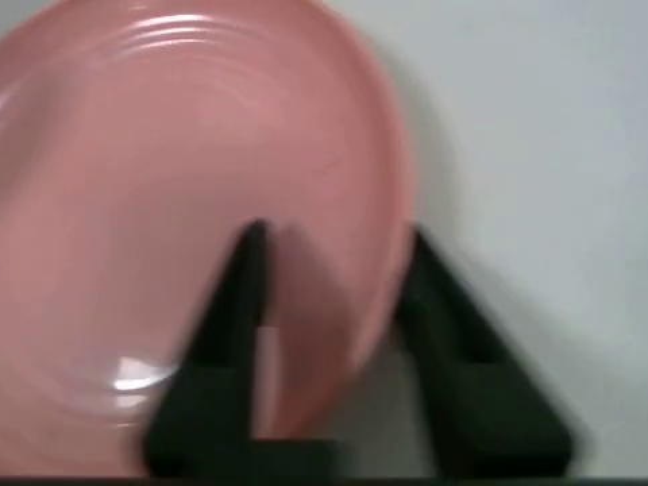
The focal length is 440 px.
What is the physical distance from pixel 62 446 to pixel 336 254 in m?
0.102

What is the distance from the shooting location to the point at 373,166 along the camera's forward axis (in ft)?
0.423

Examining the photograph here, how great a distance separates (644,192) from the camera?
0.358 ft

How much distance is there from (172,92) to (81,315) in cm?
8.7

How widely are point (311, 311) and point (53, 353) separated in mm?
90

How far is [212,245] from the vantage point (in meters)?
0.145

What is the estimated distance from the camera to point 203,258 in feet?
0.474

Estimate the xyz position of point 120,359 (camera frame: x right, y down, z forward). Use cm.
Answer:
(-6.6, 3.8, 13.8)

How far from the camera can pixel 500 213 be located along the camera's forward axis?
4.48 inches

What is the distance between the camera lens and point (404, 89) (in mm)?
131

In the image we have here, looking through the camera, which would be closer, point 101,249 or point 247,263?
point 247,263

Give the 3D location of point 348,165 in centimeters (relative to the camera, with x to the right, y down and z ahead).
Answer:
(0.7, -2.4, 13.4)

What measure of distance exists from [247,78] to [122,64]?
0.053 meters

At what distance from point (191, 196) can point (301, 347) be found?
68 mm

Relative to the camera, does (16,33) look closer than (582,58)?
No

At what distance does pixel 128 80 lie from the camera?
0.534ft

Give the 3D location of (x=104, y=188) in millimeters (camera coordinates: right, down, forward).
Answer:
(-82, -20, 158)

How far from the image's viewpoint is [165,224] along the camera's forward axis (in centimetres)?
15.1

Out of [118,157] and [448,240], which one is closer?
[448,240]

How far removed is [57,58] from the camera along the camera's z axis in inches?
6.45

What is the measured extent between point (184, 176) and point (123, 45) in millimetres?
60
